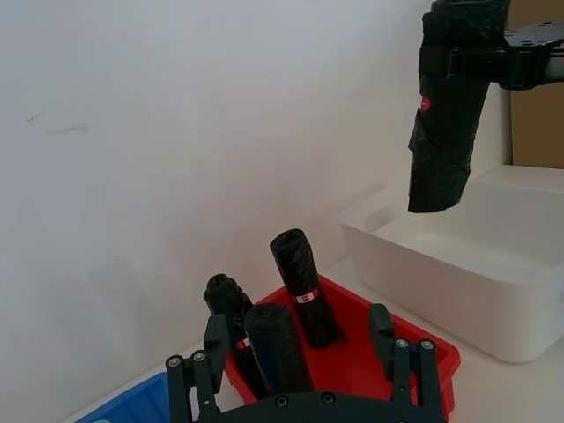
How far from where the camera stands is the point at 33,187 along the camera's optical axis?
404 millimetres

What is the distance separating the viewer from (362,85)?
60.6cm

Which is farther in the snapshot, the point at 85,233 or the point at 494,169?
the point at 494,169

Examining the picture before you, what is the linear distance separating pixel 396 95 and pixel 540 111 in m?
0.342

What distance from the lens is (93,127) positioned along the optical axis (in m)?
0.424

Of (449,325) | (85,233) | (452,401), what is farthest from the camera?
(85,233)

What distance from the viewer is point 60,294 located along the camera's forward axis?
1.430 ft

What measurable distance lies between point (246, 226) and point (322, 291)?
0.562ft

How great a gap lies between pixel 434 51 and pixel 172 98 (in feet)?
1.123

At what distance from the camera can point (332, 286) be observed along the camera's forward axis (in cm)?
45.6

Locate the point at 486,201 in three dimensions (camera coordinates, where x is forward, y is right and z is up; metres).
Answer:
(0.509, 0.298, 0.008)

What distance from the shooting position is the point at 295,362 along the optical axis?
0.944ft

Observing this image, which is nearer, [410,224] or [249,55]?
[249,55]

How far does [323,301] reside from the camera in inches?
17.07

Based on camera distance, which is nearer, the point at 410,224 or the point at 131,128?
the point at 131,128

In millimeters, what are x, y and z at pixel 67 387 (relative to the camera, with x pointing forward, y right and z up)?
(457, -288, -240)

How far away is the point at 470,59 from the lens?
220 millimetres

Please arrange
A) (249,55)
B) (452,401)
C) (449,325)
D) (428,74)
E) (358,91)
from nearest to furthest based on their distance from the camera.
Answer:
(428,74) < (452,401) < (449,325) < (249,55) < (358,91)

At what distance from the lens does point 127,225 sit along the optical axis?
1.514ft

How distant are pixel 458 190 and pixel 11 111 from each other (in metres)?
0.466

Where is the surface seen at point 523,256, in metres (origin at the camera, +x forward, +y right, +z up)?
(0.487, 0.340, -0.070)

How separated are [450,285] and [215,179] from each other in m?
0.336

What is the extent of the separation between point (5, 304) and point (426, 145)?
491mm
